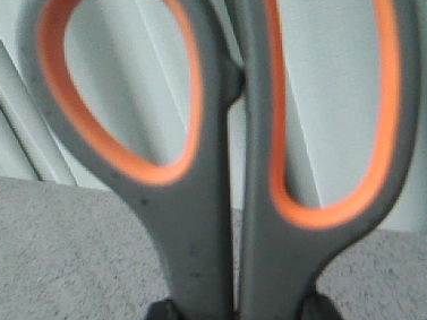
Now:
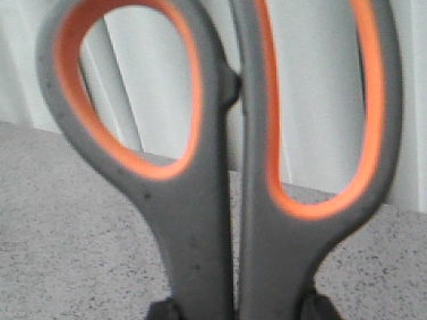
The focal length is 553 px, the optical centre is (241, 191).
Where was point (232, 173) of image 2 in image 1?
hidden
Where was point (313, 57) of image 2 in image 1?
hidden
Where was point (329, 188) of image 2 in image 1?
hidden
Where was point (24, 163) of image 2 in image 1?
out of view
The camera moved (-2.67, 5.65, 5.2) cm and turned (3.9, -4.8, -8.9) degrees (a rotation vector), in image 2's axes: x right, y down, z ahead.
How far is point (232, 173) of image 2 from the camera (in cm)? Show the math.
In image 1: hidden, so can't triangulate
Depth ≈ 44.2 cm
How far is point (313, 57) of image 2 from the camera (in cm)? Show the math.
In image 1: hidden, so can't triangulate
Depth ≈ 40.3 cm
